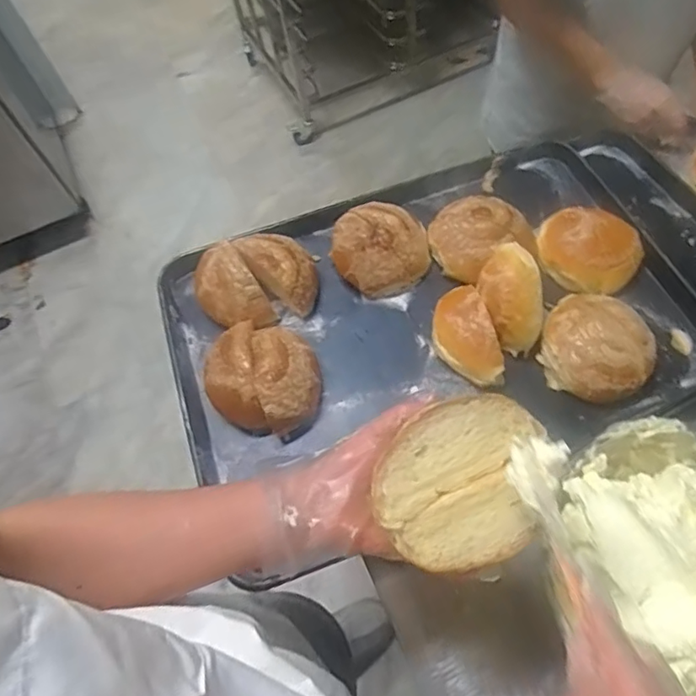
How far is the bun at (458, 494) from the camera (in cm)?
41.1
